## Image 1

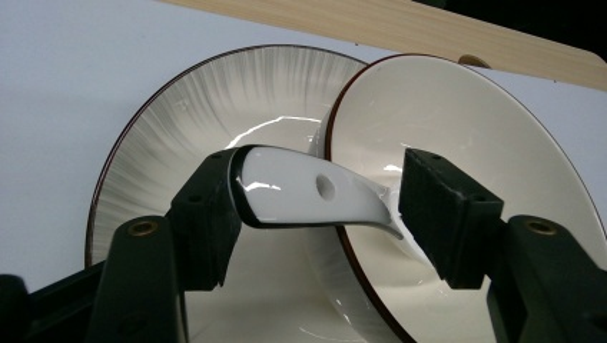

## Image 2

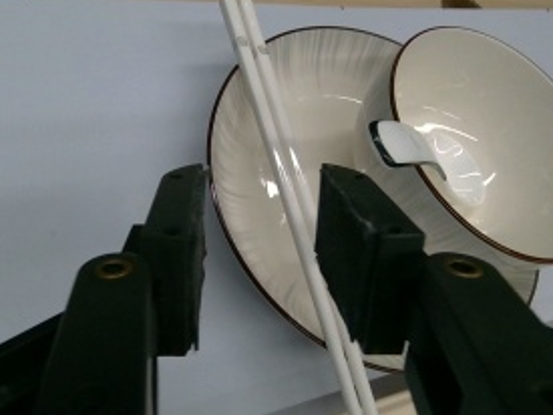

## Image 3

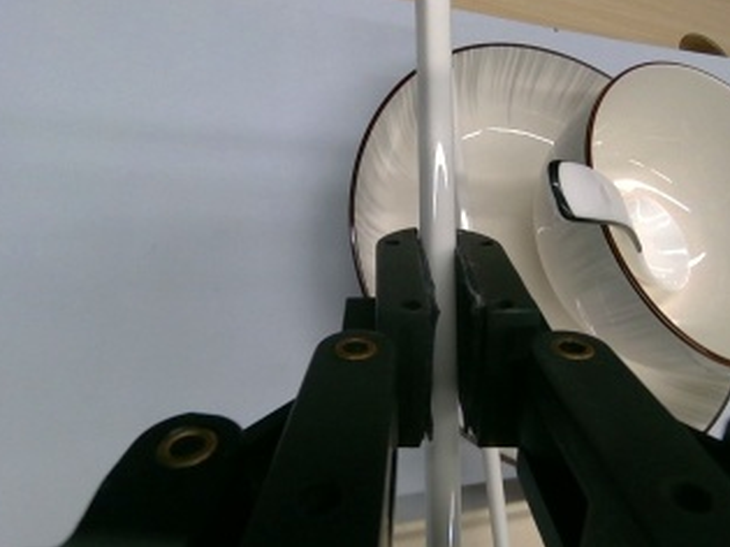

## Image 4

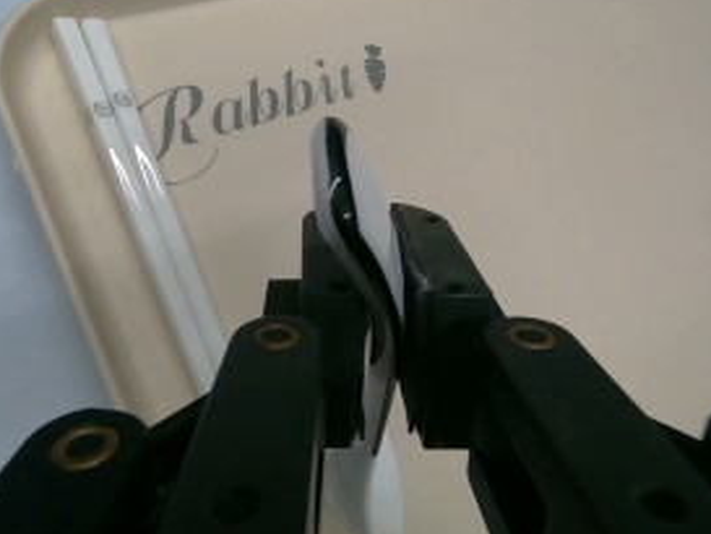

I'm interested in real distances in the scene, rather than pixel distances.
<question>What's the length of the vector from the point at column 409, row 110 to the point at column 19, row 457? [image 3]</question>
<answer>176 millimeters</answer>
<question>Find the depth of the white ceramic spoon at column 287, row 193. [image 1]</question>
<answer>62 millimeters</answer>
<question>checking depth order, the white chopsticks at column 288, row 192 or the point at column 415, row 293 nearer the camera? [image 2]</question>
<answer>The point at column 415, row 293</answer>
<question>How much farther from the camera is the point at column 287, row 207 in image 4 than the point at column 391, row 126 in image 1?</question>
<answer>49 millimeters</answer>
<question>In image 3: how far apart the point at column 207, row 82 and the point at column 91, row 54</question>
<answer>42 millimeters</answer>
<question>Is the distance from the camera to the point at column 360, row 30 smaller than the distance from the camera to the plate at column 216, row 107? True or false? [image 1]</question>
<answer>False</answer>
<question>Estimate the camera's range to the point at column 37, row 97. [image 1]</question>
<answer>139 millimeters</answer>
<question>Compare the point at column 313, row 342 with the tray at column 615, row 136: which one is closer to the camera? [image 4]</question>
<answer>The point at column 313, row 342</answer>
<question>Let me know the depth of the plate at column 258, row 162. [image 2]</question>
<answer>222 millimeters</answer>
